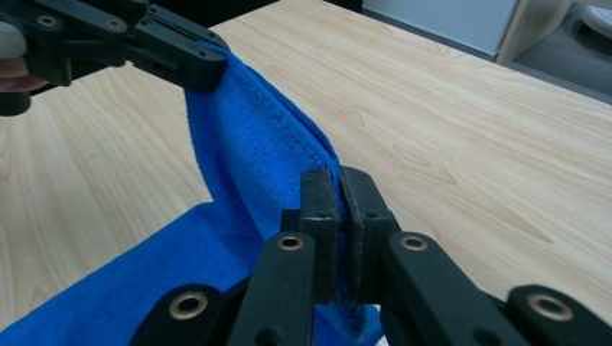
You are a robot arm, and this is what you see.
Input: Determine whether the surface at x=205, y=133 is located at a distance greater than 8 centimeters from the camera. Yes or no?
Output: yes
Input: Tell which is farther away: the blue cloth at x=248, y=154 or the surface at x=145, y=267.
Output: the surface at x=145, y=267
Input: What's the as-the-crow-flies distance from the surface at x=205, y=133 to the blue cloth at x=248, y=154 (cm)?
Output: 4.7 centimeters
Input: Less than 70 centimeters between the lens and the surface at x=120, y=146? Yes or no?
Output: yes
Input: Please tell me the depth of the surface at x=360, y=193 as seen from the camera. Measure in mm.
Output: 86 millimeters
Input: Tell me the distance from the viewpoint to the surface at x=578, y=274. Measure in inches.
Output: 7.7 inches
